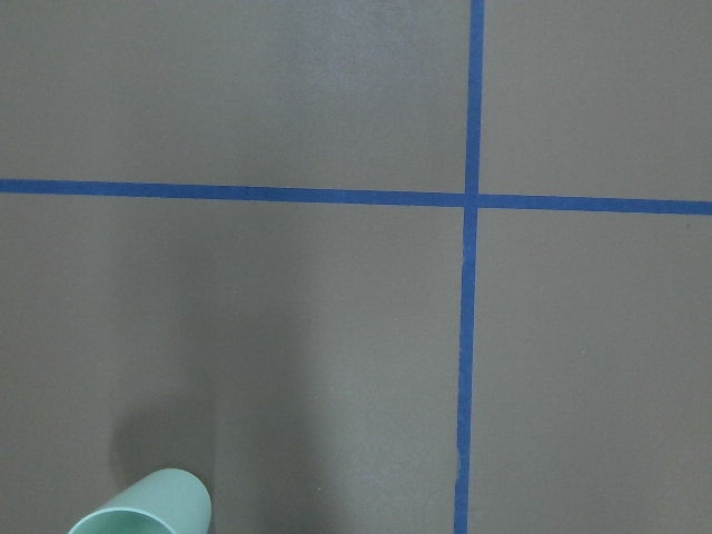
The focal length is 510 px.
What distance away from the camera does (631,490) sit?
374mm

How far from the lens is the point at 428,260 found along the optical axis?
37.1 cm

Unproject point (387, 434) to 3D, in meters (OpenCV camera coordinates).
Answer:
(0.023, 0.123, 0.372)

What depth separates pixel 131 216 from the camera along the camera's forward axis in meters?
0.370

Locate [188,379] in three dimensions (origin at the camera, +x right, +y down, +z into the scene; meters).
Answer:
(-0.121, 0.083, 0.371)

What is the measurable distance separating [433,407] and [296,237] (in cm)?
15.8

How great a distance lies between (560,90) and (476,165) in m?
0.081

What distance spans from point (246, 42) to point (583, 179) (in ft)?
0.861

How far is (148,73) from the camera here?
369 millimetres

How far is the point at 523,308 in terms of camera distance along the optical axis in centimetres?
37.2

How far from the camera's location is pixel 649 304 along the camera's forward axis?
0.373 m

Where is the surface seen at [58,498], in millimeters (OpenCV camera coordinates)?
(-216, 170, 371)

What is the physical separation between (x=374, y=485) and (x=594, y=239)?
0.240 m

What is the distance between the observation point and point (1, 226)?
36.9cm

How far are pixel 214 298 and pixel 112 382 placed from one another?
0.095 m

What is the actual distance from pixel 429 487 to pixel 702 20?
0.394 m

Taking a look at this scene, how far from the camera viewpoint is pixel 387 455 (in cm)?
37.2

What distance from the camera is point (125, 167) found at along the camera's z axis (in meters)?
0.369
